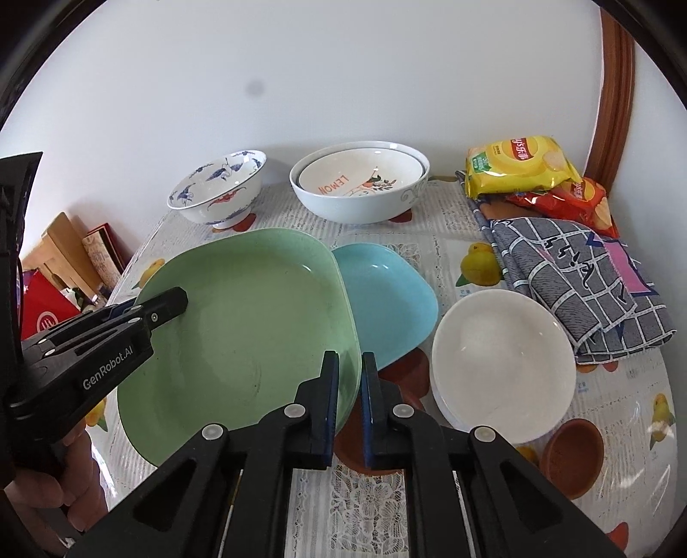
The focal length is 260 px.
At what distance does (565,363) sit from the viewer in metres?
0.150

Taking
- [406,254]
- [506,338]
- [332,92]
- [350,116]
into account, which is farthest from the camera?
[350,116]

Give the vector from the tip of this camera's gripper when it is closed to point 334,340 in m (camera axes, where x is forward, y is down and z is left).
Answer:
(0.015, -0.010, 0.009)

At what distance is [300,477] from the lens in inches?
6.87

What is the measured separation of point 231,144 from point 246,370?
0.460 metres

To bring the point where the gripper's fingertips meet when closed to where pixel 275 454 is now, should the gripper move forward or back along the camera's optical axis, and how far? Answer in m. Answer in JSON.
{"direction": "back", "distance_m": 0.072}

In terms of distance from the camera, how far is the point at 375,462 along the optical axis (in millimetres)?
65

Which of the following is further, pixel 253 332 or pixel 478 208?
pixel 478 208

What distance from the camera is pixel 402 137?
40.5cm

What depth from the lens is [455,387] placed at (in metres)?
0.196

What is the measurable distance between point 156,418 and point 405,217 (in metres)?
0.362

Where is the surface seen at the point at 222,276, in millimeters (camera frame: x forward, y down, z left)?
(173, -12, 90)

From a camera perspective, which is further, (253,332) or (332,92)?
(332,92)

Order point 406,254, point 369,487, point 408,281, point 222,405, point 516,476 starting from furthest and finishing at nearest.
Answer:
point 406,254
point 408,281
point 369,487
point 222,405
point 516,476

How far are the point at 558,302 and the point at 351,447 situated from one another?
21.1 cm

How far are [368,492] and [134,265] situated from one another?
1.707 feet

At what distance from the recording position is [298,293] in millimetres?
165

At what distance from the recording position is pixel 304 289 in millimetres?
165

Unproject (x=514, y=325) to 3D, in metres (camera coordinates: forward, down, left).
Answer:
(0.194, 0.028, -0.141)

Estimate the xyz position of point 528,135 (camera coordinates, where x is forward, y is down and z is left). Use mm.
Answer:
(357, -305, -346)

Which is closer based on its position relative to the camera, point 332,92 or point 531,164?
point 531,164

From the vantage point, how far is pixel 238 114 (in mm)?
371

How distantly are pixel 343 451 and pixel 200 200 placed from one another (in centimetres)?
46.4

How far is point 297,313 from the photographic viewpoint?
6.24 inches

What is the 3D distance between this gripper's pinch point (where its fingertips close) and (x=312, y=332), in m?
0.034

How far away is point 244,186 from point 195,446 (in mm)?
355

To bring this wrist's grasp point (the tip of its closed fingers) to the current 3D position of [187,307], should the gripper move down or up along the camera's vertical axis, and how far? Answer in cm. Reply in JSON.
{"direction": "up", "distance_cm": 2.6}
